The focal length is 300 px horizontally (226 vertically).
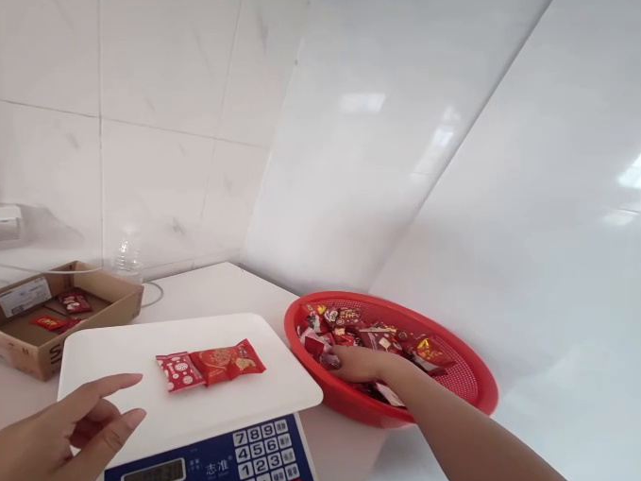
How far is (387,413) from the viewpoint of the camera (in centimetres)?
41.5

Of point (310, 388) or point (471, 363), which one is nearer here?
point (310, 388)

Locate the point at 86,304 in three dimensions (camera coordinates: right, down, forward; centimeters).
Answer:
(-43.5, 15.8, 46.5)

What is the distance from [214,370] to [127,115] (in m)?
0.544

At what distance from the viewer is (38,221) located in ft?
1.314

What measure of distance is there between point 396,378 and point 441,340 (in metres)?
0.285

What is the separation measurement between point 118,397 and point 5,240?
1.155ft

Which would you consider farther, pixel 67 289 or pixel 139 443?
pixel 67 289

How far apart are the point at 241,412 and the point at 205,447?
5.7cm

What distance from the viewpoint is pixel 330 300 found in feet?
2.078

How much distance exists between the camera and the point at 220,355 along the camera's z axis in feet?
1.200

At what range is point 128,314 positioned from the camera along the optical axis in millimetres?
453

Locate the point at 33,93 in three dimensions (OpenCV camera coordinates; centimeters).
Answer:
(-37.6, -26.0, 33.6)

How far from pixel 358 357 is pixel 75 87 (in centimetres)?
63.2

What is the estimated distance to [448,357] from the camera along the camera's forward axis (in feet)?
1.903

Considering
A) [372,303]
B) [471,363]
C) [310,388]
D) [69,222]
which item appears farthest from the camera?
[372,303]

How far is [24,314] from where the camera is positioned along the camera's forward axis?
403 mm

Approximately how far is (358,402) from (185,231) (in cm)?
58.4

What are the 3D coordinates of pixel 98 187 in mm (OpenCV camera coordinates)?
(-391, -128, 464)

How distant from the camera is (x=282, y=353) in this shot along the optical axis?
1.396 feet

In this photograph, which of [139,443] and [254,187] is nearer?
[139,443]

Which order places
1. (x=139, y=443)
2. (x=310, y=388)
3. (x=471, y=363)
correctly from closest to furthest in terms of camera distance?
(x=139, y=443) → (x=310, y=388) → (x=471, y=363)

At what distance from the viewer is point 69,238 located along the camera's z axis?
18.13 inches
